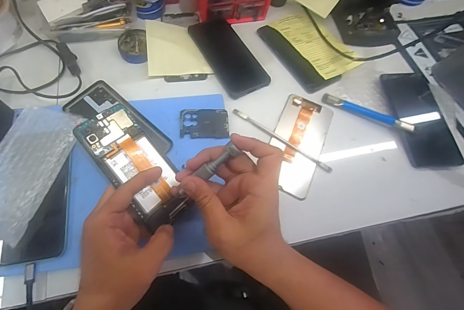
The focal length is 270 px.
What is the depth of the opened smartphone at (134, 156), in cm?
33.2
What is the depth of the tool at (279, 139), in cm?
40.4
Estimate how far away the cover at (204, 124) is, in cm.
40.5
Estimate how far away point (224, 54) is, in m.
0.471
